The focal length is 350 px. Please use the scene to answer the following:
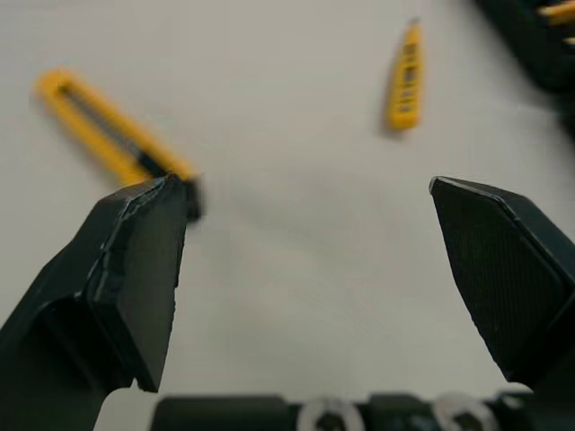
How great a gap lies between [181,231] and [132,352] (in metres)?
0.038

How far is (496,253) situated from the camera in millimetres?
70

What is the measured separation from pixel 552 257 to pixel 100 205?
82 millimetres

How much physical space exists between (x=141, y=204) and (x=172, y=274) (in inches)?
0.81

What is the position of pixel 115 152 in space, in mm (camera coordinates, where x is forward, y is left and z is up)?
(210, 103, 38)

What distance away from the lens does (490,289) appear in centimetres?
7.2

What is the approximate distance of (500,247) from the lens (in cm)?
6.8

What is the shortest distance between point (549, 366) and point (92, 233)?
82 millimetres

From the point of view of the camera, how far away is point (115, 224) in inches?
2.48

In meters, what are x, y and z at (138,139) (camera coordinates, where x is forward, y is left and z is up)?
(0.217, 0.092, 0.047)

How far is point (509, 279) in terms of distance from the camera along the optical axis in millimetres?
65

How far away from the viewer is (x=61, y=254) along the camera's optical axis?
2.37 inches

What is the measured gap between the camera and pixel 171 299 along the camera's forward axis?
8.0cm

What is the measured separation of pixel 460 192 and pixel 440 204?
11mm

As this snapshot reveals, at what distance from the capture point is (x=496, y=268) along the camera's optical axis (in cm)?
7.0

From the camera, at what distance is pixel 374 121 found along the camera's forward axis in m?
0.238

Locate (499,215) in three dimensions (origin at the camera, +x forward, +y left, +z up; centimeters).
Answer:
(6.8, -4.1, 0.0)
